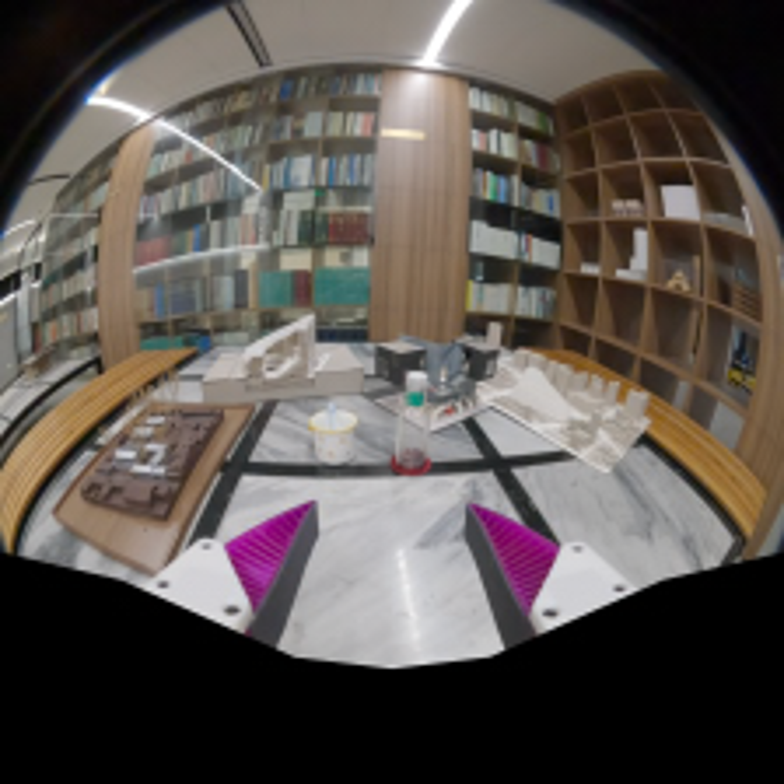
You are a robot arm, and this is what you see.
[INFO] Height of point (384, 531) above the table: 0.0 inches
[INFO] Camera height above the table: 15.7 inches
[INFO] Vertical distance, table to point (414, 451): 2.2 inches
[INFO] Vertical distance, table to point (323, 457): 0.7 inches
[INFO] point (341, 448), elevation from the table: 1.7 inches
